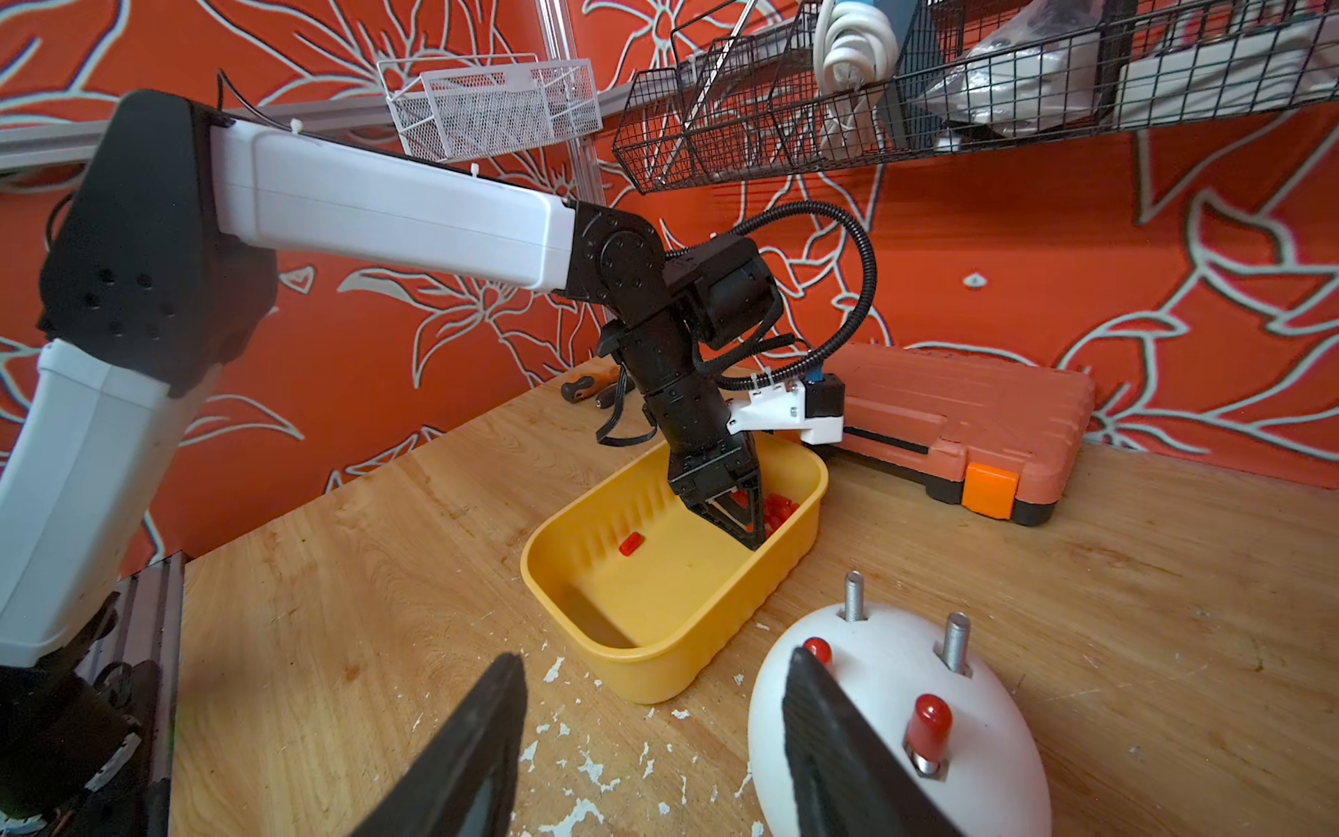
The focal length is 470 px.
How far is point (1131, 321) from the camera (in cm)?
43.7
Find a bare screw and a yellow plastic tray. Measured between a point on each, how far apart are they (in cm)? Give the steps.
Bare screw: pixel (959, 626), depth: about 18.2 cm
Yellow plastic tray: pixel (648, 612), depth: about 37.9 cm
Difference across the image: about 14.5 cm
Depth difference = 37.9 - 18.2 = 19.7 cm
Distance = sqrt(difference across the image^2 + depth difference^2) = sqrt(14.5^2 + 19.7^2) = 24.5 cm
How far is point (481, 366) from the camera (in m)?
0.827
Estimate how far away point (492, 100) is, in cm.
61.4
